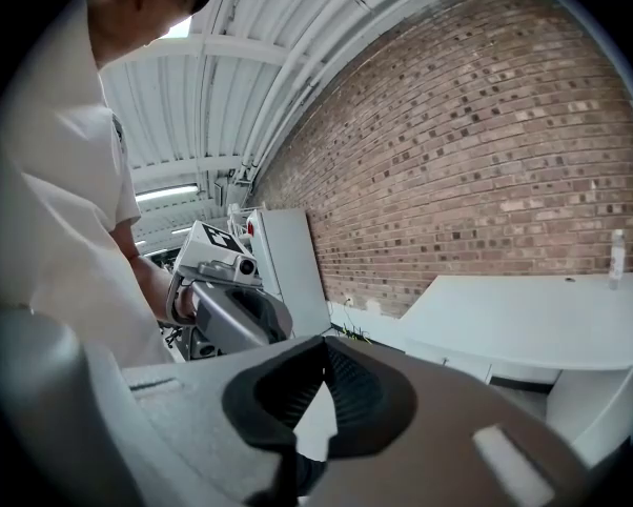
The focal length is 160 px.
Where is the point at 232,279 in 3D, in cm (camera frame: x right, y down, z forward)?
(-9.6, 2.9, 16.9)

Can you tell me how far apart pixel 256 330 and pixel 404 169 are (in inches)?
44.63

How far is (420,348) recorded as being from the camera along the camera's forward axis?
1.482 feet

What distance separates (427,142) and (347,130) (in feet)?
2.24

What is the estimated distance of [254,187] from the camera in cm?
325.7

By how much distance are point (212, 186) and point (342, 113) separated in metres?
3.45

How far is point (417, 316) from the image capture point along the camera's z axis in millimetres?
523

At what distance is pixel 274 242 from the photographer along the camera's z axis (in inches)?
61.57

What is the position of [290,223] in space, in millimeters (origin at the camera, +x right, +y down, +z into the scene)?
(-276, -321, 1678)

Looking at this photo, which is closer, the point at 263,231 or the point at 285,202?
the point at 263,231

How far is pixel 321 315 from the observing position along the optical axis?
1.81 meters

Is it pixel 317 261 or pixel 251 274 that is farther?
pixel 317 261

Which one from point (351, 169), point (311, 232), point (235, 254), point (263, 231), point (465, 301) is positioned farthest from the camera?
point (311, 232)

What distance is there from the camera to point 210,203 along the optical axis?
4012 millimetres

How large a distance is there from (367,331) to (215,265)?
62.44 inches

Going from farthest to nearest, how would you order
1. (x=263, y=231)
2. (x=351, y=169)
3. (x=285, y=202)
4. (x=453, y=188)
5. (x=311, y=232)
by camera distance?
(x=285, y=202)
(x=311, y=232)
(x=263, y=231)
(x=351, y=169)
(x=453, y=188)

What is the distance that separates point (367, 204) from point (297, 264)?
938mm

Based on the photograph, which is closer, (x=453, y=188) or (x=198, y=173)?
(x=453, y=188)

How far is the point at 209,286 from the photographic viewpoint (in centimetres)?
13.5

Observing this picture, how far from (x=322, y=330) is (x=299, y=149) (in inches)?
86.39

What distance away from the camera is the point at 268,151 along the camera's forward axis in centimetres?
201.6

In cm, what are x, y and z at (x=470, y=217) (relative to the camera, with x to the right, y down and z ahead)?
(80.8, -19.9, 62.1)

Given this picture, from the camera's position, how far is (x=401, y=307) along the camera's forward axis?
1098 mm
